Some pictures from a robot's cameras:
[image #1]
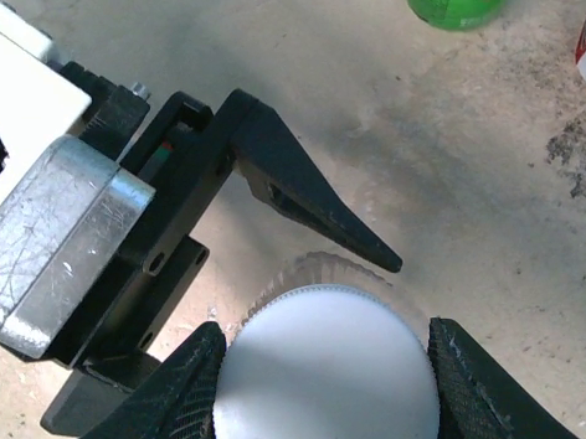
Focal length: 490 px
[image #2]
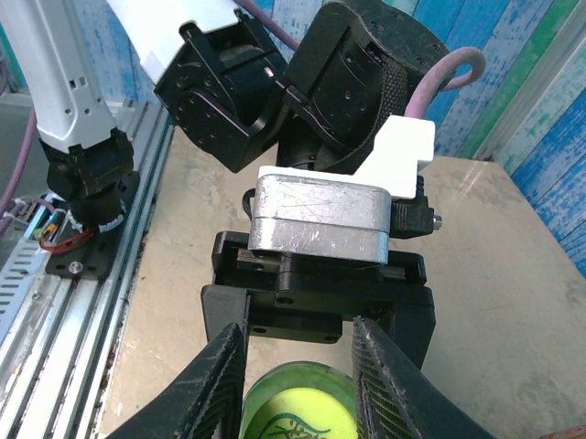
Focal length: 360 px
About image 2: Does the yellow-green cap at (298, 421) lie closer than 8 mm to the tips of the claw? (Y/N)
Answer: N
